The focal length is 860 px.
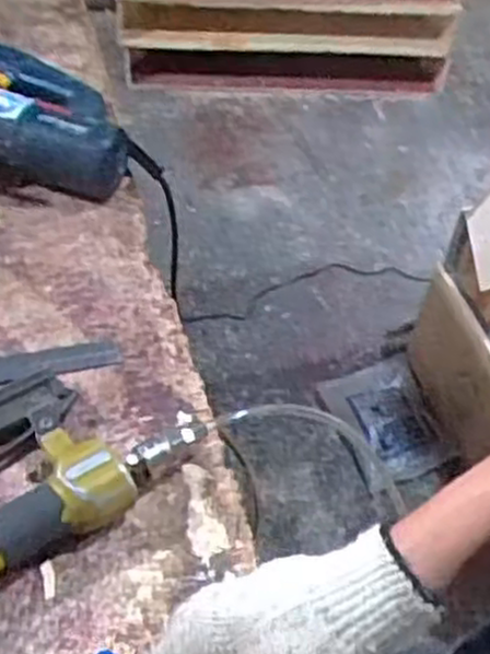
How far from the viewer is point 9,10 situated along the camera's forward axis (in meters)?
0.968

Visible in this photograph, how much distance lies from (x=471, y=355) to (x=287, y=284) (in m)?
0.459

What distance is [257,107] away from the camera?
6.673 feet

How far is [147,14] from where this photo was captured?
194.5 cm

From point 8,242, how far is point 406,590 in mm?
505

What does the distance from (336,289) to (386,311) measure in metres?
0.109

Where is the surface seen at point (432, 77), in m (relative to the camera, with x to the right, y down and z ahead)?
(0.431, -0.575, 2.023)

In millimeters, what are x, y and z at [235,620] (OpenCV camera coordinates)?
(-4, 129, 373)

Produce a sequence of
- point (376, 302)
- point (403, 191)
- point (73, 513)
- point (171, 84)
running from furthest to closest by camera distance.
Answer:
point (171, 84)
point (403, 191)
point (376, 302)
point (73, 513)

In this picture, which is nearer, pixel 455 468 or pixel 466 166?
pixel 455 468

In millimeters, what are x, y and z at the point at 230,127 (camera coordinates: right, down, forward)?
(-36, -468, 2032)

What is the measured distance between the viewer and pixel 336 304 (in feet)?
5.501

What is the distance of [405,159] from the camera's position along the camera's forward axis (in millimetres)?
1920

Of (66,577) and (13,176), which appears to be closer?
(66,577)

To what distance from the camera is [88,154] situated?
2.453 ft

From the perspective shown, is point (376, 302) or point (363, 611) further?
point (376, 302)

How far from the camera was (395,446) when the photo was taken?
4.748ft

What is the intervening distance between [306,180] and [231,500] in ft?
4.476

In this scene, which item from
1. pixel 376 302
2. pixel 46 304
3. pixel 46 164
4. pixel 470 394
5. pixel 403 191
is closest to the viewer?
pixel 46 304

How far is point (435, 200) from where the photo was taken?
1809 millimetres

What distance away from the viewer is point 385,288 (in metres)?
1.690

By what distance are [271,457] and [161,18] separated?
1.085 meters

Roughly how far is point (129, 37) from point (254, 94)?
0.319 meters
